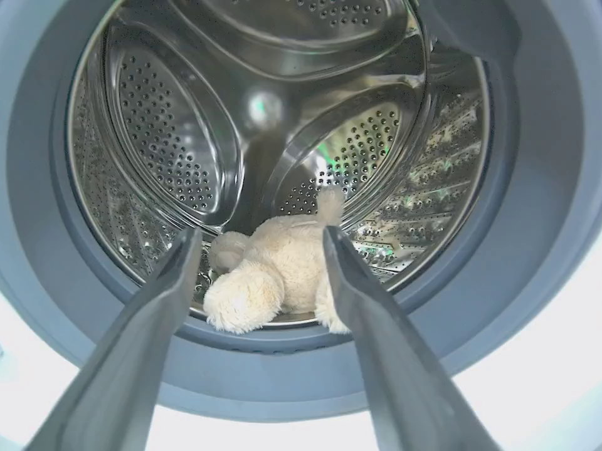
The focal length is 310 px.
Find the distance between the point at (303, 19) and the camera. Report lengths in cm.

43.0

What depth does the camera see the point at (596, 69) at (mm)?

130

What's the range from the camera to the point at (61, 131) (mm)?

181

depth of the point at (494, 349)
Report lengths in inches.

8.8

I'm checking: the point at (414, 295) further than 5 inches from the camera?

Yep.

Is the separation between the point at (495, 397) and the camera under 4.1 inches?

Nope.

